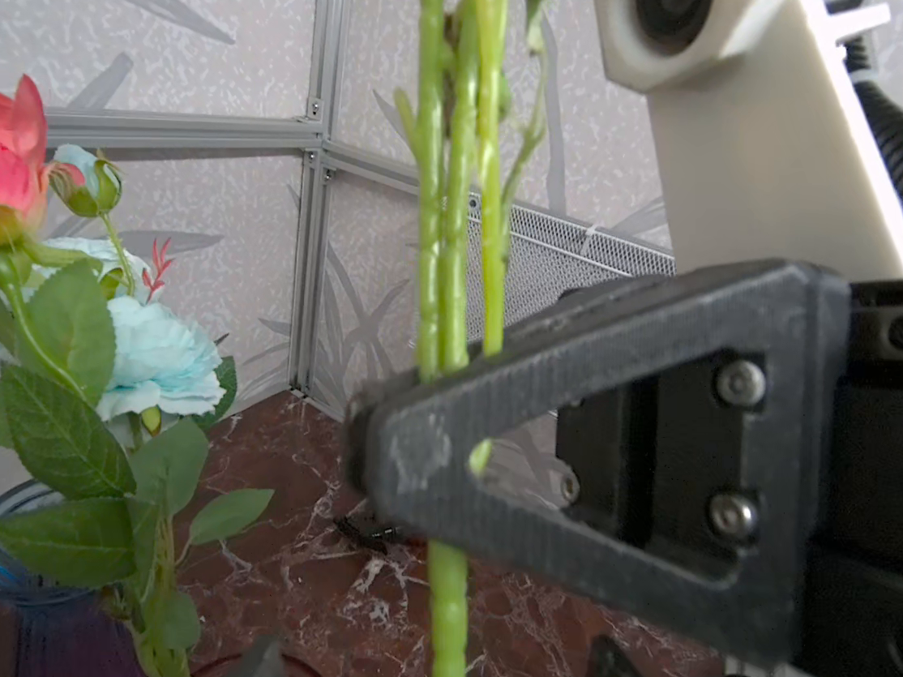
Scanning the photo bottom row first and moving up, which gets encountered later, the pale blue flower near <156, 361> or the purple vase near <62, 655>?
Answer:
the pale blue flower
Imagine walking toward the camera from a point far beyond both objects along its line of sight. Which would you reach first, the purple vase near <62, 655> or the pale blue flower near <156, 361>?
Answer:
the purple vase
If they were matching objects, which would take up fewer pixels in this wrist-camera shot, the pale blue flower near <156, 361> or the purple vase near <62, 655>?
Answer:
the purple vase
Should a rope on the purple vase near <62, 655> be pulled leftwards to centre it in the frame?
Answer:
no
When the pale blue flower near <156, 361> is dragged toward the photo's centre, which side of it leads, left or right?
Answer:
right
